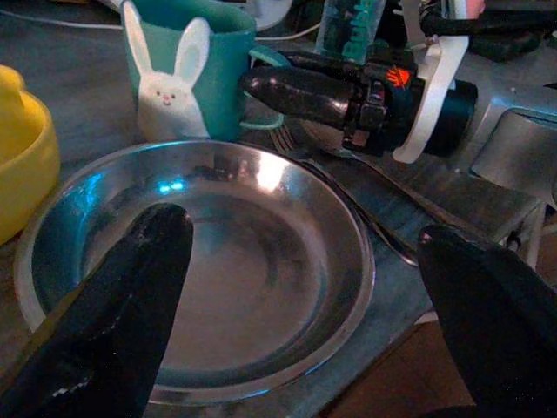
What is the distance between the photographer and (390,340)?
0.18m

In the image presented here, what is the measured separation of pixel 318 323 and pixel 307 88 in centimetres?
12.8

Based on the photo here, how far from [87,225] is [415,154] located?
0.19 metres

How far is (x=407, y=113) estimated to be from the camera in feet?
0.64

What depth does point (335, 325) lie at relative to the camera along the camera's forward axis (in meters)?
0.16

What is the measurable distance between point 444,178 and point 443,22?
0.15m

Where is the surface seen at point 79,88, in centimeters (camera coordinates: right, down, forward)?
(-17.2, -10.1, 30.0)

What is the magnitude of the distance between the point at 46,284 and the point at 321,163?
197mm

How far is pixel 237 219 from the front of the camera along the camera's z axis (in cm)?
21.8

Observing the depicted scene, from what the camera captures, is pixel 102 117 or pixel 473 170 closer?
pixel 473 170

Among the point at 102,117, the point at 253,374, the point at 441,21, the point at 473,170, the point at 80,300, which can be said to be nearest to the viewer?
the point at 80,300

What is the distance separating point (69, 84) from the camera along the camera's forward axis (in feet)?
0.99

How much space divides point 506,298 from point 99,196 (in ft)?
0.62

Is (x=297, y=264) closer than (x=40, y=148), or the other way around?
(x=40, y=148)

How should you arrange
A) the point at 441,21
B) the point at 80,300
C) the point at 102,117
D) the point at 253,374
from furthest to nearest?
the point at 102,117
the point at 441,21
the point at 253,374
the point at 80,300

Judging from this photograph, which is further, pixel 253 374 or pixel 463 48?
pixel 463 48

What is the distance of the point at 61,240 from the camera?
0.552 ft

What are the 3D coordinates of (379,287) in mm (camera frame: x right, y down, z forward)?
(55, 45, 198)

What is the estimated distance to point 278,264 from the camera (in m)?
0.20

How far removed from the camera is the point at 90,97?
0.955ft

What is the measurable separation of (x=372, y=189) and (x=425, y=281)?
0.17m

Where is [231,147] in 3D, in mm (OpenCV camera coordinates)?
(-32, -38, 225)

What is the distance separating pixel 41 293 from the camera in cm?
13.9
